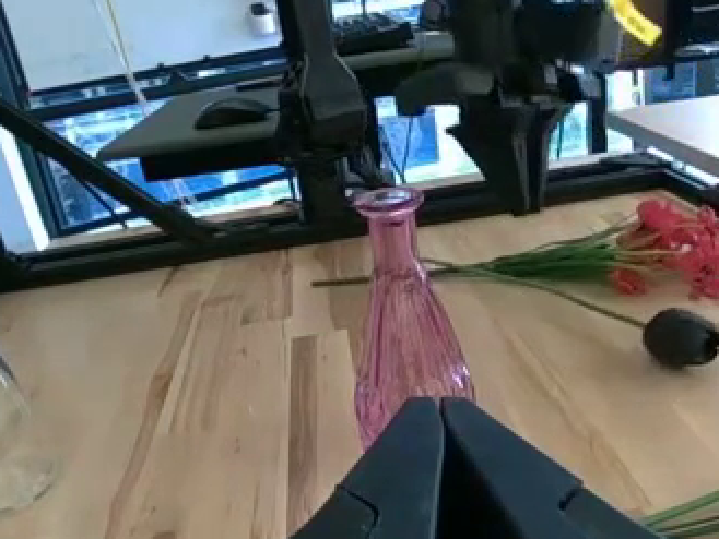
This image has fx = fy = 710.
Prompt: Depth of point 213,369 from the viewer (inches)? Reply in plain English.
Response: Point 213,369 has a depth from the camera of 21.0 inches.

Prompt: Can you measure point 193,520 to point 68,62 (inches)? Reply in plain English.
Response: The real-world distance between point 193,520 and point 68,62 is approximately 115.0 inches.

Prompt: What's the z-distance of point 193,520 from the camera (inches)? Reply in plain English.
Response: The depth of point 193,520 is 14.6 inches.

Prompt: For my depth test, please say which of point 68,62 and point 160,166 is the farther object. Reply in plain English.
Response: Of point 68,62 and point 160,166, the one with the larger depth is point 68,62.

